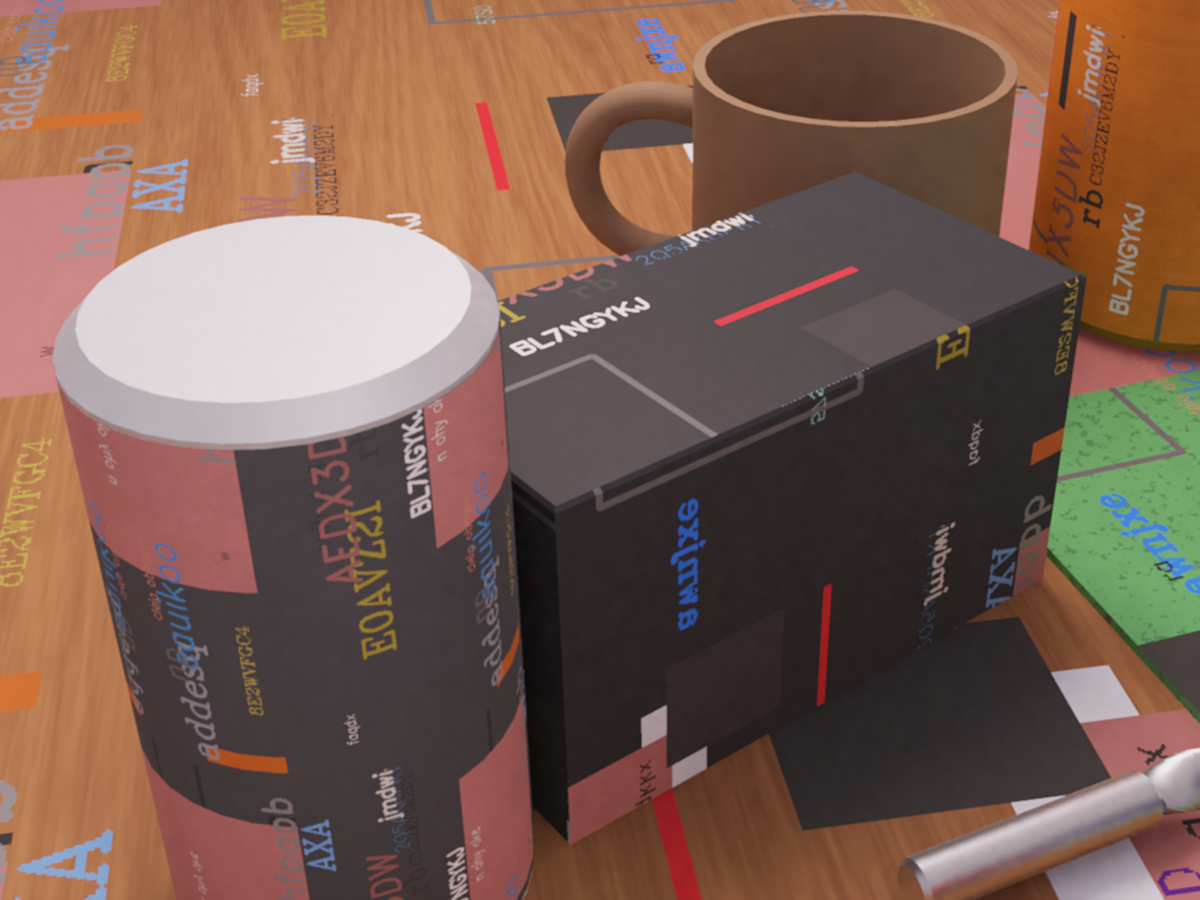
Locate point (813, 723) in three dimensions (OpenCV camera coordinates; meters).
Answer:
(0.044, 0.056, 0.354)

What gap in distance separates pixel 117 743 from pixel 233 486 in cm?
14.2

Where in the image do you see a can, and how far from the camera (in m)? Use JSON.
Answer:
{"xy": [310, 558], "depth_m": 0.241}

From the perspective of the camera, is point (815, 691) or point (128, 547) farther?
point (815, 691)

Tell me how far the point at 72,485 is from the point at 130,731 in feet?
0.324

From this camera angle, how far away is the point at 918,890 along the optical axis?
303 mm

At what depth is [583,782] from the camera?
1.050 ft

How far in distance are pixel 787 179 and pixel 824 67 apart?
0.253 feet

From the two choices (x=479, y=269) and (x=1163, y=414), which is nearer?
(x=1163, y=414)

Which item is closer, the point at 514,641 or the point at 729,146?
the point at 514,641

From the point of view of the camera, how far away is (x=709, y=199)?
450 mm

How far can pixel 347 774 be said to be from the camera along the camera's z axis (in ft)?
0.866

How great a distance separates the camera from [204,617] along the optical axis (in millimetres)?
248

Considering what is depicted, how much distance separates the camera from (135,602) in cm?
25.5

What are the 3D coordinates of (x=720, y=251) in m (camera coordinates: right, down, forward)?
(0.025, -0.042, 0.361)

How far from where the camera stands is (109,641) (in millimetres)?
382

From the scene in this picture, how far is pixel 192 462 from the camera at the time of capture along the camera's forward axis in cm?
23.2

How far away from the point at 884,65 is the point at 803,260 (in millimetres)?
151
